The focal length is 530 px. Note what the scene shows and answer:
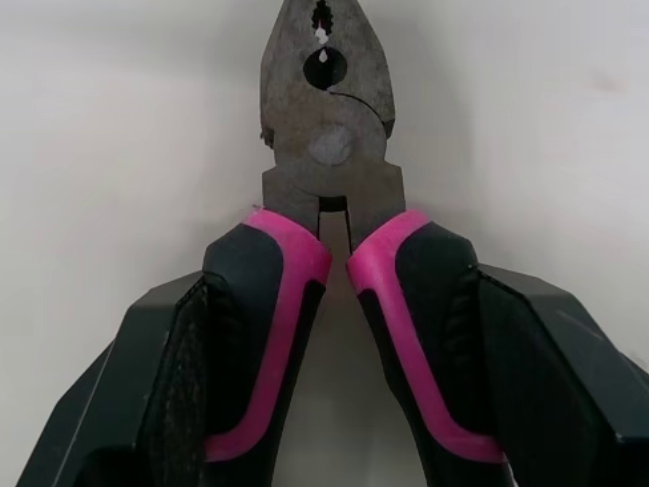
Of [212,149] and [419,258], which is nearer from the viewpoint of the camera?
[419,258]

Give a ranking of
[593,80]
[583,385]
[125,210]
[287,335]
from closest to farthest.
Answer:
[583,385]
[287,335]
[125,210]
[593,80]

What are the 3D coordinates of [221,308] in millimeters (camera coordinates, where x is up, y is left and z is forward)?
(-11, 17, 85)

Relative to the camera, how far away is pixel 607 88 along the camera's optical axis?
0.132m

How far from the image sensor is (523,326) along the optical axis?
0.247 ft

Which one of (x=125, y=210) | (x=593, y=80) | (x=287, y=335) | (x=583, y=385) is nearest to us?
(x=583, y=385)

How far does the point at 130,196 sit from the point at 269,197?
3.2cm

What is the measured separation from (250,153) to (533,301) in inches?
2.49

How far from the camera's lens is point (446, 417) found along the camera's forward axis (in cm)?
7.9

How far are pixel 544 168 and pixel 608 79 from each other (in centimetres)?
3.4

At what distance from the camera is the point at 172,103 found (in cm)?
11.5

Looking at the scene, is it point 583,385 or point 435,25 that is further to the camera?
point 435,25

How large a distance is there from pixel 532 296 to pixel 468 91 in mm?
66

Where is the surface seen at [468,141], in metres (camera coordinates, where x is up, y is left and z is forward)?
(0.023, -0.033, 0.120)

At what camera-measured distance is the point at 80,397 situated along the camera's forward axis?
0.201ft

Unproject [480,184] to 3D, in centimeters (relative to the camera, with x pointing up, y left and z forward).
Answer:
(1.3, -3.4, 11.6)

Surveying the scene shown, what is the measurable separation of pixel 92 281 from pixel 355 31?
7.4 centimetres

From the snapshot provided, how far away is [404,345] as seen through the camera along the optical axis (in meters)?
0.081

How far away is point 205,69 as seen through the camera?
118 millimetres

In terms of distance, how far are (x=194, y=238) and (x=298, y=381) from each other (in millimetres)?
34

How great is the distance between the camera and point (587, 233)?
11.7cm

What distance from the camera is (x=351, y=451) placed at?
9.5cm

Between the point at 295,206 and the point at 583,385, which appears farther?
the point at 295,206
